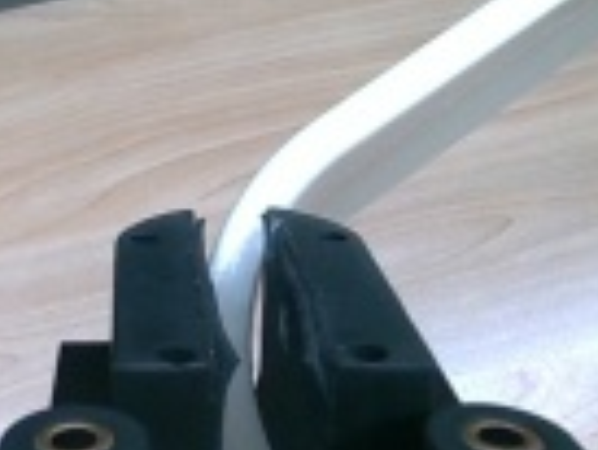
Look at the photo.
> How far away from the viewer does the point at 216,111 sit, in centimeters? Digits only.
39.5
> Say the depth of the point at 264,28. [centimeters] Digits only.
42.6
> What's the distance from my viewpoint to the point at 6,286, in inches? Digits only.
13.3
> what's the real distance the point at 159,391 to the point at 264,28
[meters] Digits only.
0.361
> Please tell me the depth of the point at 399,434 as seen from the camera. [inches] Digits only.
3.2
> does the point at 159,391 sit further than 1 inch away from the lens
Yes
